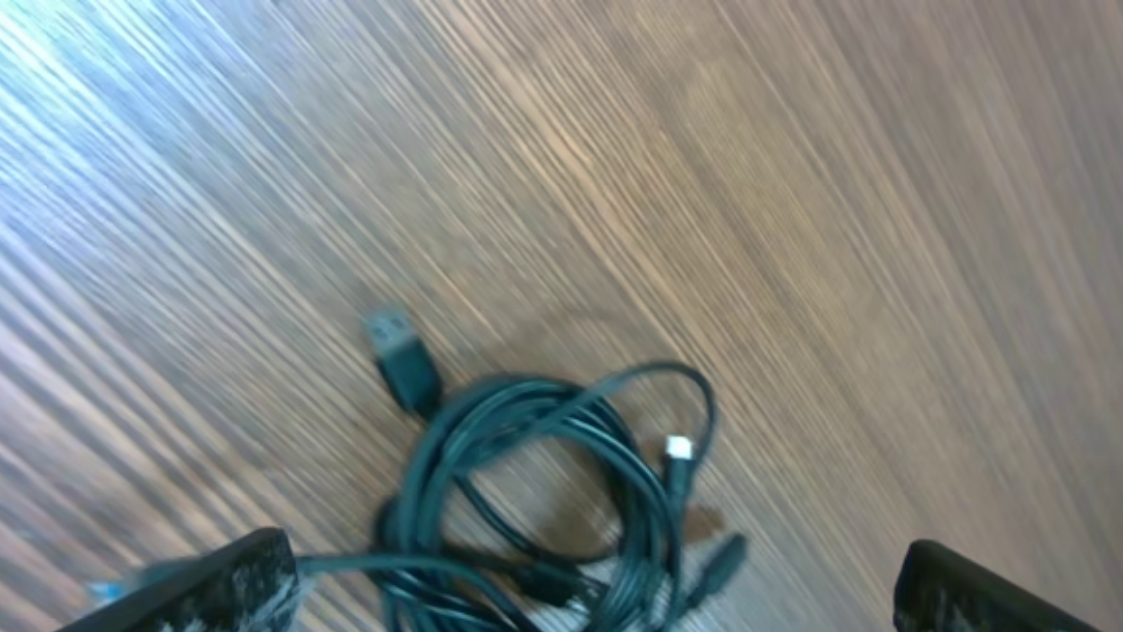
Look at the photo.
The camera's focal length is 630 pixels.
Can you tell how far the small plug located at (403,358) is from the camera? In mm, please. 182 mm
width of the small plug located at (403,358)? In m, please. 0.015 m
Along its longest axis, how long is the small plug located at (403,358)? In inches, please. 1.3 in
